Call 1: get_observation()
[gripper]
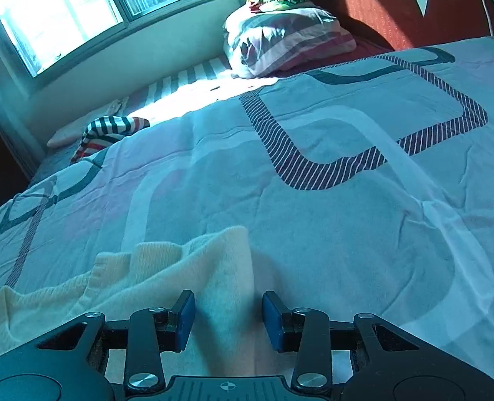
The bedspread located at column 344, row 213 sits seven inches from the camera.
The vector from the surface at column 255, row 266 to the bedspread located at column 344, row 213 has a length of three inches.
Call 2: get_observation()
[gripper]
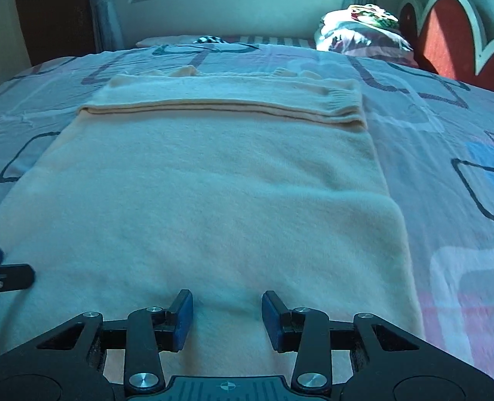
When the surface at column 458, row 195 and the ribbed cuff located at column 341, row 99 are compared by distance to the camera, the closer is the surface at column 458, row 195.
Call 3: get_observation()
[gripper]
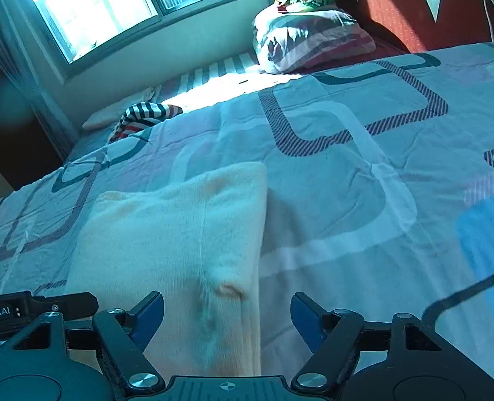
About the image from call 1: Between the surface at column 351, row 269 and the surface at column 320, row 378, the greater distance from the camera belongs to the surface at column 351, row 269.
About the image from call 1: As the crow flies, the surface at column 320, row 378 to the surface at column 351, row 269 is four inches.
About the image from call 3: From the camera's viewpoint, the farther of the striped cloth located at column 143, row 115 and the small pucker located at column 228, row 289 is the striped cloth.
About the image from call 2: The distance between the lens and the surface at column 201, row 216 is eight inches.
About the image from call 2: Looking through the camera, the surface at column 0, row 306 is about five inches away.
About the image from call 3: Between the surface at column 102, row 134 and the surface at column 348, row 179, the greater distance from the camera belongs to the surface at column 102, row 134.
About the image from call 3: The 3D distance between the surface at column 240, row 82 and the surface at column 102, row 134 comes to thirty-four inches.
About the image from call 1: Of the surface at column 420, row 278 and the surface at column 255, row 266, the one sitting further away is the surface at column 255, row 266.
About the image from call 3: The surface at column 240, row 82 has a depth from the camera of fifty-one inches.
